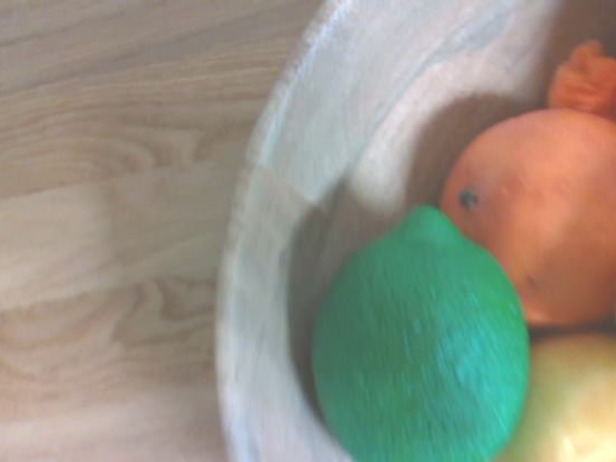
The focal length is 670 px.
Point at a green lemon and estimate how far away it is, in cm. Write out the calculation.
Location: (421, 349)
Endpoints: (343, 447), (501, 268)
Size in pixels = √((501 - 343)² + (447 - 268)²) = 239 px
Physical size ≈ 7.4 cm
Depth = focal length · physical size / size in pixels = 670 · 7.4 / 239 = 20.7 cm
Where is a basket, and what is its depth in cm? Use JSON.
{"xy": [264, 332], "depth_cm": 20.3}
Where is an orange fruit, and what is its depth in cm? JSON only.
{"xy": [561, 211], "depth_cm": 21.2}
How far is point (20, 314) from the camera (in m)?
0.309
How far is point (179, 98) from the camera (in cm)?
31.8
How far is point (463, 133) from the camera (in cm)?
25.5
